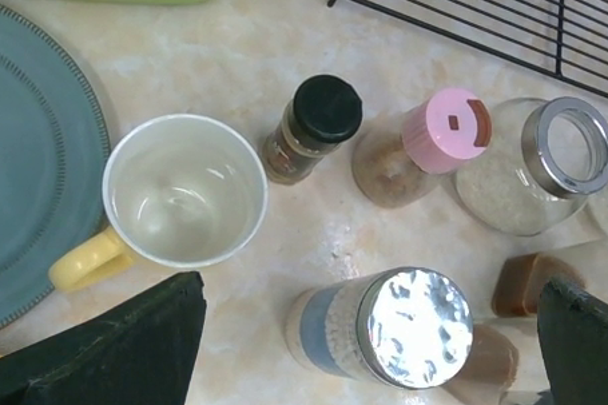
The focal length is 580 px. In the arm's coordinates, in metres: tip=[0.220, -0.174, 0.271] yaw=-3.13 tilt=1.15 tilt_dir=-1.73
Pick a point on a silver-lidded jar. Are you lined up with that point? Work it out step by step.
Silver-lidded jar: pixel (527, 183)
Going straight down, the gripper lands at: (227, 336)
Offset right in the picture: about 0.183 m
Offset up in the picture: about 0.102 m
Picture right, in the arm's axes = (cos(yaw), sin(yaw)) = (cos(-3.13), sin(-3.13)) = (-1.000, -0.012)
Picture up, in the arm's axes = (-sin(yaw), cos(yaw)) = (0.012, -1.000)
Move = offset right * picture right + offset up * picture up = 0.183 * (-1.000, -0.012) + 0.102 * (0.012, -1.000) = (-0.182, -0.104) m
Goal = tip + move = (0.220, -0.174) + (-0.182, -0.104) = (0.038, -0.278) m
Distance to move = sqrt((-0.182)^2 + (-0.104)^2) = 0.210 m
Lined up (within 0.02 m)? 0.210 >= 0.02, so no
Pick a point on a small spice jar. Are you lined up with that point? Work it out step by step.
Small spice jar: pixel (377, 329)
Going straight down, the gripper lands at: (227, 336)
Offset right in the picture: about 0.048 m
Offset up in the picture: about -0.003 m
Picture right, in the arm's axes = (cos(yaw), sin(yaw)) = (cos(-3.13), sin(-3.13)) = (-1.000, -0.012)
Picture up, in the arm's axes = (-sin(yaw), cos(yaw)) = (0.012, -1.000)
Move = offset right * picture right + offset up * picture up = 0.048 * (-1.000, -0.012) + (-0.003) * (0.012, -1.000) = (-0.048, 0.002) m
Goal = tip + move = (0.220, -0.174) + (-0.048, 0.002) = (0.172, -0.172) m
Distance to move = sqrt((-0.048)^2 + 0.002^2) = 0.048 m
Lined up (within 0.02 m)? 0.048 >= 0.02, so no
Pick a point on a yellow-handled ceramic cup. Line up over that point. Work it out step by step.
Yellow-handled ceramic cup: pixel (183, 173)
Going straight down, the gripper lands at: (227, 336)
Offset right in the picture: about -0.038 m
Offset up in the picture: about 0.098 m
Picture right, in the arm's axes = (cos(yaw), sin(yaw)) = (cos(-3.13), sin(-3.13)) = (-1.000, -0.012)
Picture up, in the arm's axes = (-sin(yaw), cos(yaw)) = (0.012, -1.000)
Move = offset right * picture right + offset up * picture up = -0.038 * (-1.000, -0.012) + 0.098 * (0.012, -1.000) = (0.039, -0.098) m
Goal = tip + move = (0.220, -0.174) + (0.039, -0.098) = (0.259, -0.272) m
Distance to move = sqrt(0.039^2 + (-0.098)^2) = 0.105 m
Lined up before moving (within 0.02 m)? 0.105 >= 0.02, so no
